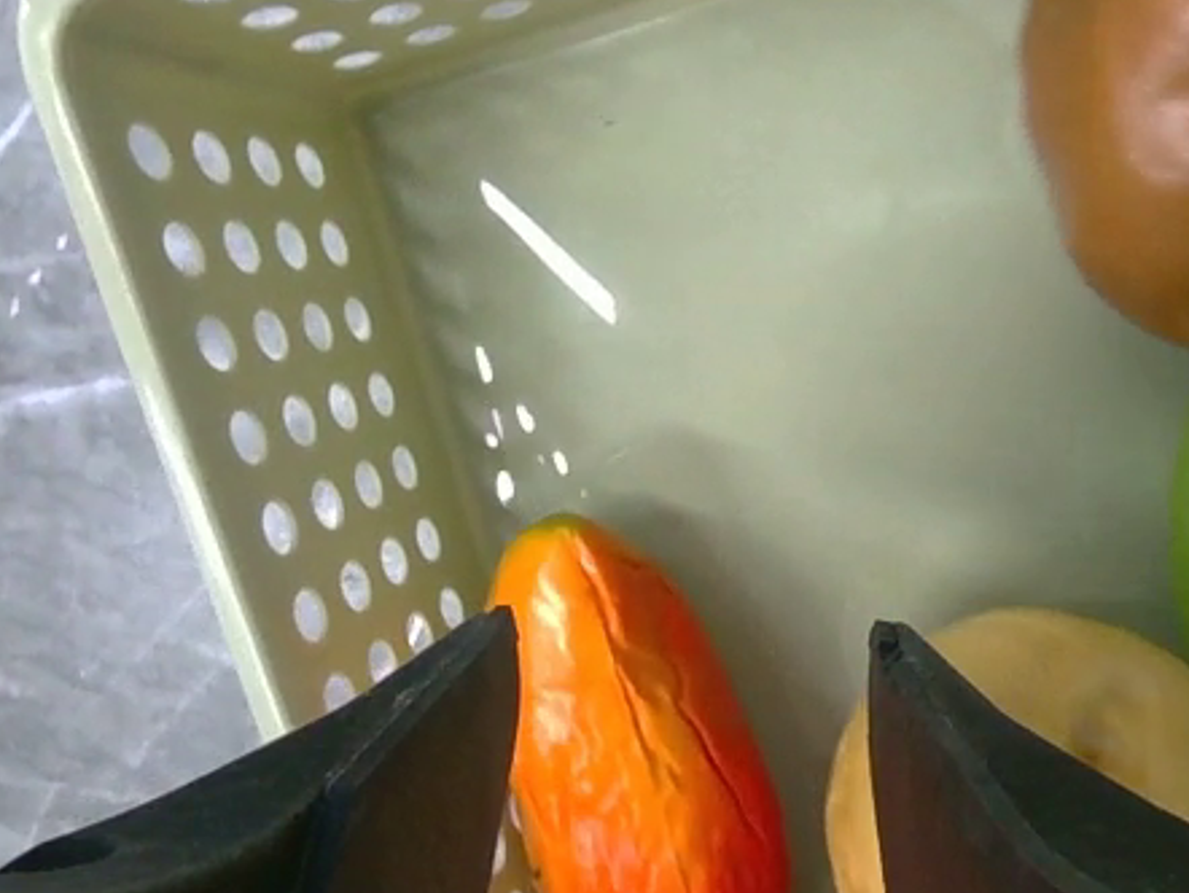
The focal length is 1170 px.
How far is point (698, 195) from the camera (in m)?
0.232
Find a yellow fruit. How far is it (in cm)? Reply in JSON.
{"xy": [1077, 679], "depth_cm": 18.9}
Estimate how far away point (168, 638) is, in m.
0.269
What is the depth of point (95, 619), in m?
0.269
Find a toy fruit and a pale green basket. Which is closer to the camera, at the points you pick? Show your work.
Toy fruit: pixel (649, 813), depth: about 20.3 cm
Pale green basket: pixel (555, 189), depth: about 23.5 cm
Compare the depths: 20.3 < 23.5
Answer: toy fruit
